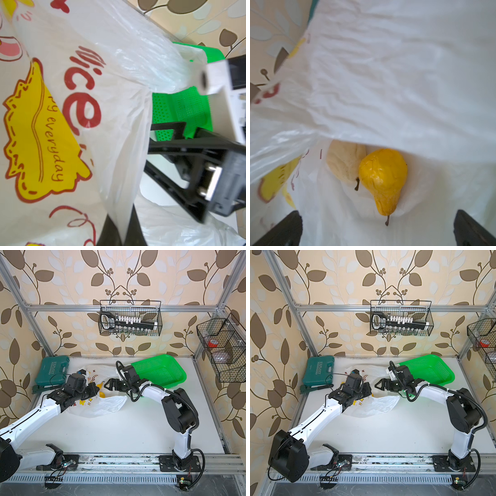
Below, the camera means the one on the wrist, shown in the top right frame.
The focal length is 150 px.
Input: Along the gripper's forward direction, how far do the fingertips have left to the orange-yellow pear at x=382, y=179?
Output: 78 mm.
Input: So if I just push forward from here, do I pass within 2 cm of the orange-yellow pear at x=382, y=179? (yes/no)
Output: No.
